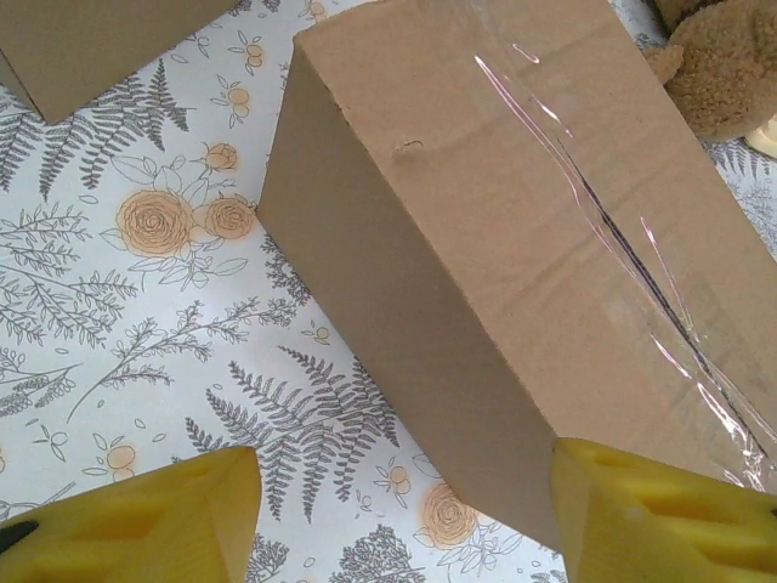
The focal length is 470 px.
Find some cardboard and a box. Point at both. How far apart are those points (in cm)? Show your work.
Cardboard: pixel (446, 245), depth ≈ 14.8 cm
Box: pixel (66, 51), depth ≈ 22.8 cm
Offset across the image ≈ 20.4 cm
Depth offset = 22.8 - 14.8 = 8.0 cm
Total distance = √(offset across the image² + depth offset²) = √(20.4² + 8.0²) = 21.9 cm
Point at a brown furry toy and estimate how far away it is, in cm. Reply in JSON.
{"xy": [716, 67], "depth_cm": 38.8}
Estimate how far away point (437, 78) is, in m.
0.158
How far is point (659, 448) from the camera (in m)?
0.160
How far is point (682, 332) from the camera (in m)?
0.174
